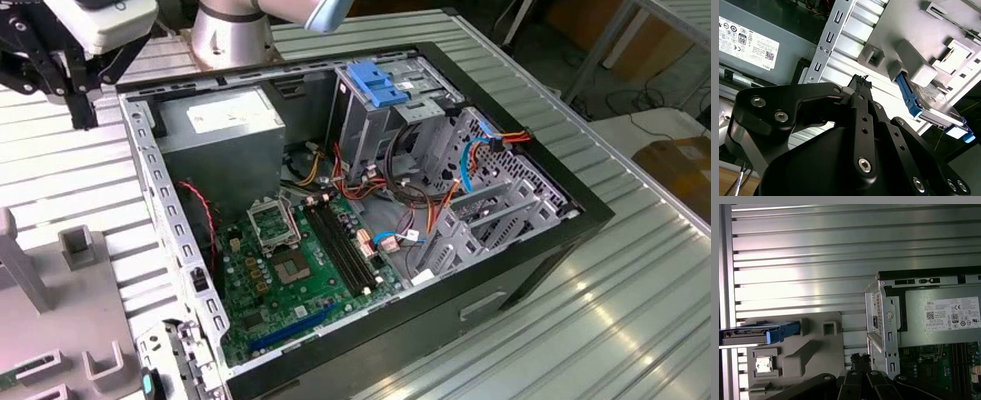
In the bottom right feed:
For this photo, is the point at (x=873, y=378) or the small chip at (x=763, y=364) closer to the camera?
the point at (x=873, y=378)
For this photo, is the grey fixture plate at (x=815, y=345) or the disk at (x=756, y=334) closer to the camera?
the disk
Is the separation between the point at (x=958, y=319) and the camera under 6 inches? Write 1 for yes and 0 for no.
0
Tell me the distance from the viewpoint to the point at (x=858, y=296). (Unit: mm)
around 374 millimeters
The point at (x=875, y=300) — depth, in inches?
around 12.6 inches
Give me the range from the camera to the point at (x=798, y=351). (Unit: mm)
around 264 millimeters
